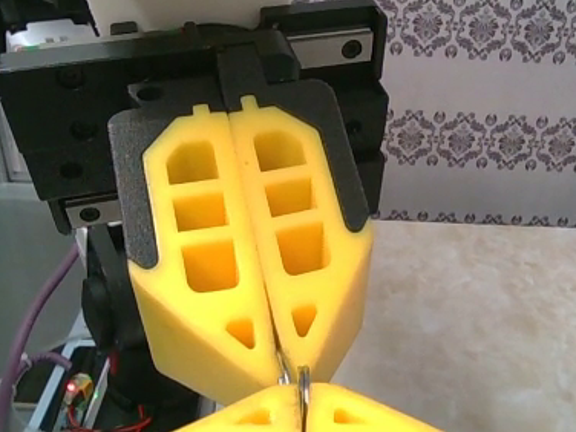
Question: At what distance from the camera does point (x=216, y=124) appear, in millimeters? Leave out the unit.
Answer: 131

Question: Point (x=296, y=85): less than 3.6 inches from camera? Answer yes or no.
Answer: No.

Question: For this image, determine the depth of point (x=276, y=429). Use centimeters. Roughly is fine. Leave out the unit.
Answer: 8

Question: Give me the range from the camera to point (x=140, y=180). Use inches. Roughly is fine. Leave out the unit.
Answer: 5

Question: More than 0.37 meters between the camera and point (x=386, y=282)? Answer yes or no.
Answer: Yes.

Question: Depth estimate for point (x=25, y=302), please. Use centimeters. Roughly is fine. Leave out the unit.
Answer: 54

